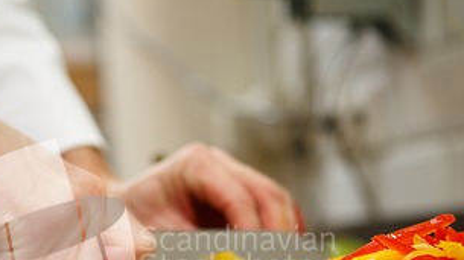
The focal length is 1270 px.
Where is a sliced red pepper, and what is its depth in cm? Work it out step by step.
Location: (422, 228)
Edge pixels: (388, 237), (455, 218)
Apparent span = √((455 - 388)² + (237 - 218)²) = 70 px
Actual span ≈ 3.9 cm
Depth = focal length · actual span / apparent span = 1270 · 3.9 / 70 = 70.8 cm
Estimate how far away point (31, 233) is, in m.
0.67
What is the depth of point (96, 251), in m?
0.69
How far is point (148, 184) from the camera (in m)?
0.95
